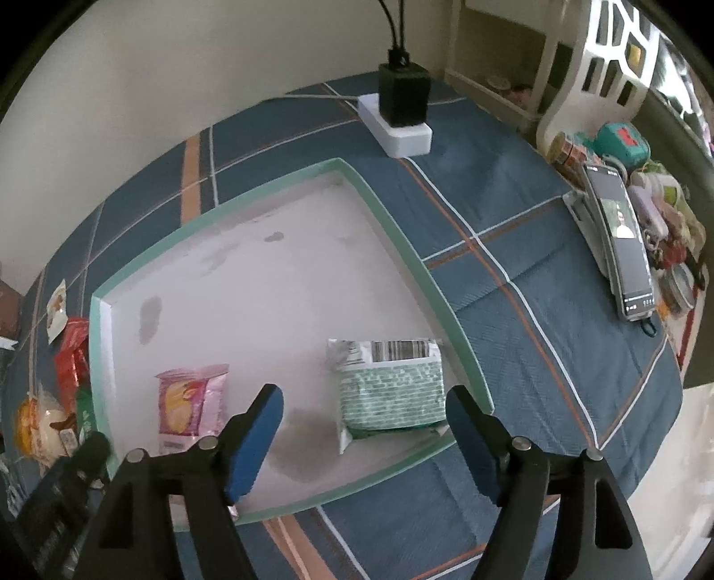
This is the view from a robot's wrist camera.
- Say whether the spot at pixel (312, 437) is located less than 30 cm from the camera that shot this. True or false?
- True
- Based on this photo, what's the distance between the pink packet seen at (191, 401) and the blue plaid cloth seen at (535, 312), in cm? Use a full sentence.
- The blue plaid cloth seen at (535, 312) lies at a distance from the pink packet seen at (191, 401) of about 25.0 cm.
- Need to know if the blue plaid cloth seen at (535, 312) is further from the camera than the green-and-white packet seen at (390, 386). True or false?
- True
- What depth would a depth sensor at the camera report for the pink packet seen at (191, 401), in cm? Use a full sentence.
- From where the picture was taken, the pink packet seen at (191, 401) is about 13.8 cm away.
